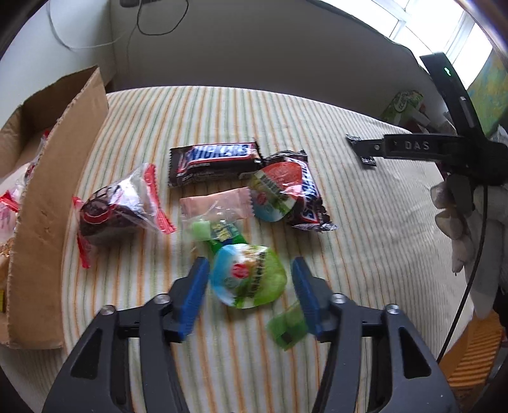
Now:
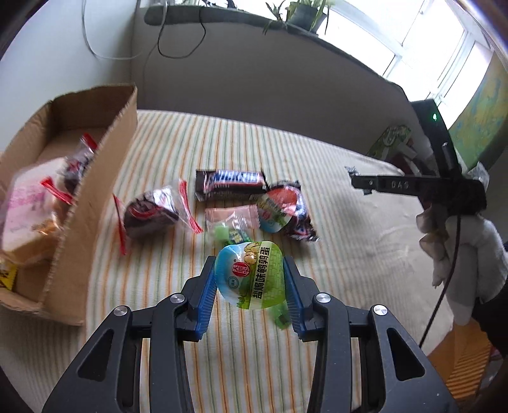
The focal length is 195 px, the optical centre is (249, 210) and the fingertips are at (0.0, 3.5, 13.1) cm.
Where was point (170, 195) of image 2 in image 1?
[132, 187]
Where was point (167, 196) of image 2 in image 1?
[125, 189]
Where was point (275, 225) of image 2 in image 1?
[275, 212]
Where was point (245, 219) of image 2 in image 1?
[233, 207]
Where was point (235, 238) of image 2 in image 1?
[221, 235]
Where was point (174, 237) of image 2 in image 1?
[144, 240]
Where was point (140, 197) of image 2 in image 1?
[93, 196]
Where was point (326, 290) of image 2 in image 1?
[342, 290]
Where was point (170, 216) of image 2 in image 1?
[130, 215]
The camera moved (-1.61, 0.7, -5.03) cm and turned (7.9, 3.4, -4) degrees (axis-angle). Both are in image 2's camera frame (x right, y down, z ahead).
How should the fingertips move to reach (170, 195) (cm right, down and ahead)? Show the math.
In image 1: (132, 187)
Lens distortion: too large to triangulate
Depth ~ 15.7 cm
Right of the camera ~ -6.7 cm
Down from the camera ~ -1.3 cm
From the fingertips = (right, down, depth) - fingertips = (-6.7, -1.3, 15.7) - (0.0, 3.5, 13.1) = (-6.7, -4.8, 2.6) cm
Is that point where the fingertips would close? no
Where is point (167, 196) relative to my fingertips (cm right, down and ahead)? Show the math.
In image 1: (125, 189)
Lens distortion: too large to triangulate
Depth ~ 15.3 cm
Right of the camera ~ -6.9 cm
Down from the camera ~ -1.2 cm
From the fingertips = (right, down, depth) - fingertips = (-6.9, -1.2, 15.3) - (0.0, 3.5, 13.1) = (-6.9, -4.7, 2.2) cm
Is that point where the fingertips would close? no
